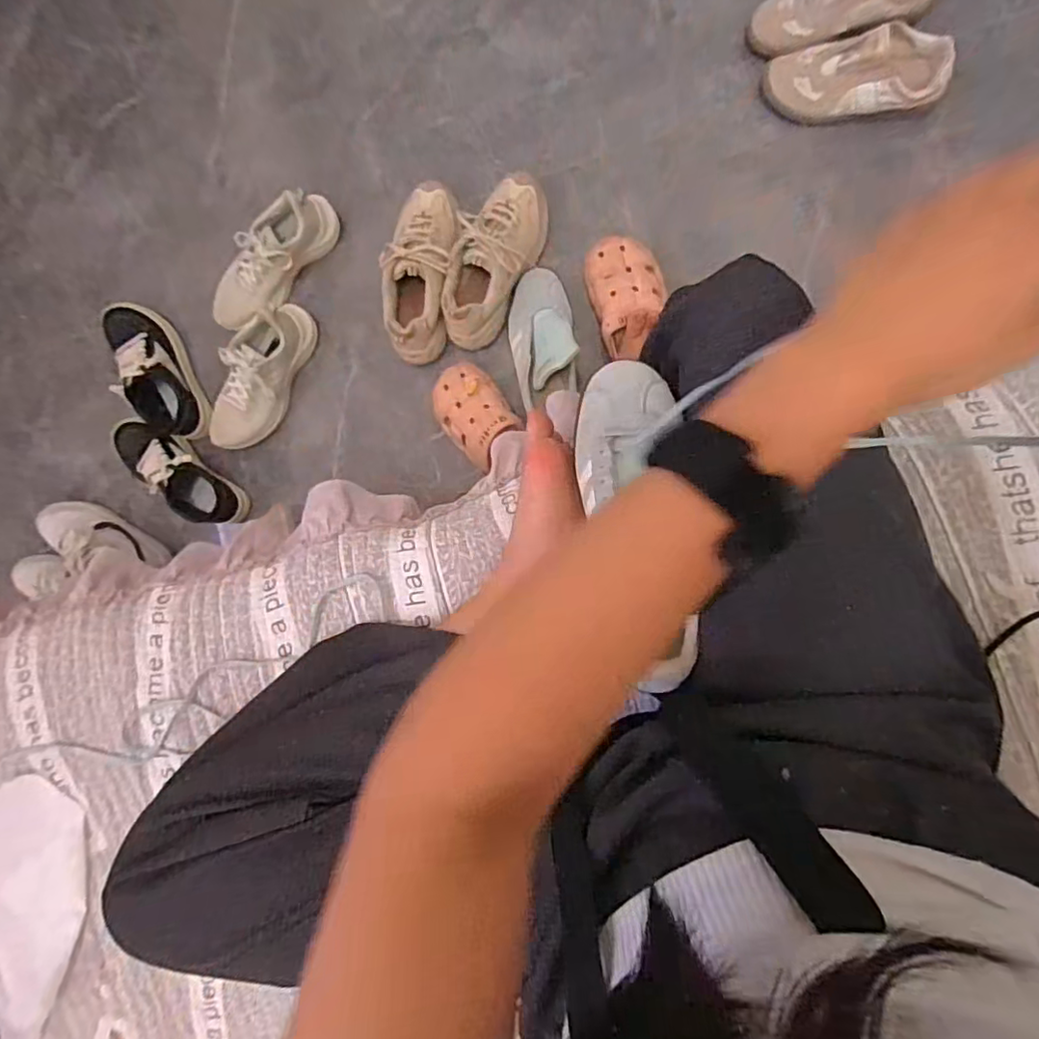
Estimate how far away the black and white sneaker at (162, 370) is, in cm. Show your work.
Opposite edges: (120, 303), (177, 436)
Actual size across the line of sight ~ 23.8 cm
Apparent size = sqrt((177 - 120)**2 + (436 - 303)**2) = 145 px
Focal length ~ 580 px
Distance from the camera = focal length * actual size / apparent size = 580 * 23.8 / 145 = 95.2 cm
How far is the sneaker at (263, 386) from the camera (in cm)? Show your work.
Opposite edges: (288, 303), (223, 449)
Actual size across the line of sight ~ 25.4 cm
Apparent size = sqrt((288 - 223)**2 + (449 - 303)**2) = 160 px
Distance from the camera = focal length * actual size / apparent size = 580 * 25.4 / 160 = 92.1 cm
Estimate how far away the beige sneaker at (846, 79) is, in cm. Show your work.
Opposite edges: (761, 86), (955, 59)
Actual size across the line of sight ~ 26.7 cm
Apparent size = sqrt((955 - 761)**2 + (86 - 59)**2) = 196 px
Distance from the camera = focal length * actual size / apparent size = 580 * 26.7 / 196 = 79.0 cm
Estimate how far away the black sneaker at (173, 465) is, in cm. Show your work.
Opposite edges: (122, 421), (241, 523)
Actual size across the line of sight ~ 26.0 cm
Apparent size = sqrt((241 - 122)**2 + (523 - 421)**2) = 157 px
Distance from the camera = focal length * actual size / apparent size = 580 * 26.0 / 157 = 96.1 cm
